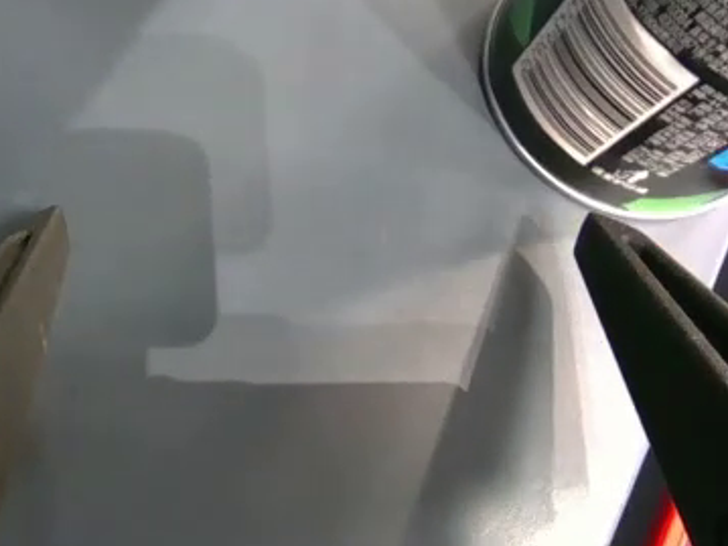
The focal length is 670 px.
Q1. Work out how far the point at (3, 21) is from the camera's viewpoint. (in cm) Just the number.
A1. 14.0

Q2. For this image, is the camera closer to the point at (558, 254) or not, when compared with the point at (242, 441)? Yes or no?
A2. No

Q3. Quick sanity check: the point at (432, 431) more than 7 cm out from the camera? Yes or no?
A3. Yes

